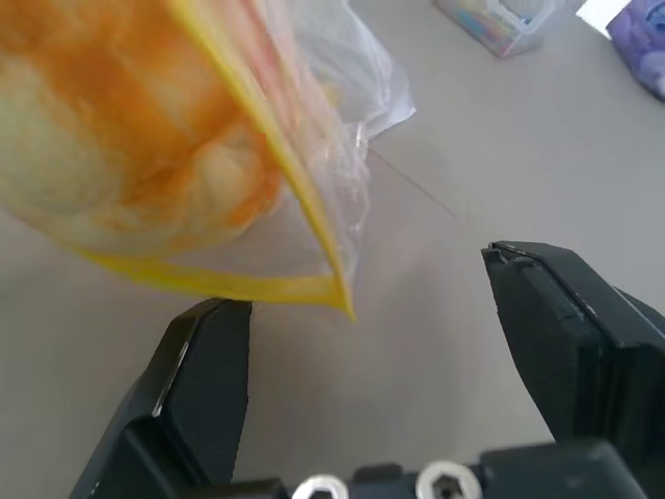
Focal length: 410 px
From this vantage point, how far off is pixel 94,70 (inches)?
2.4 inches

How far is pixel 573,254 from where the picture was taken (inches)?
3.0 inches

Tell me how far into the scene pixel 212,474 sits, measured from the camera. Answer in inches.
2.7 inches

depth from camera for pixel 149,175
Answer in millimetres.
70 millimetres

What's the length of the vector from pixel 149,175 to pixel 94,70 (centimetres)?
1.7 centimetres

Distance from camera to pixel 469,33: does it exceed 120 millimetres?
yep

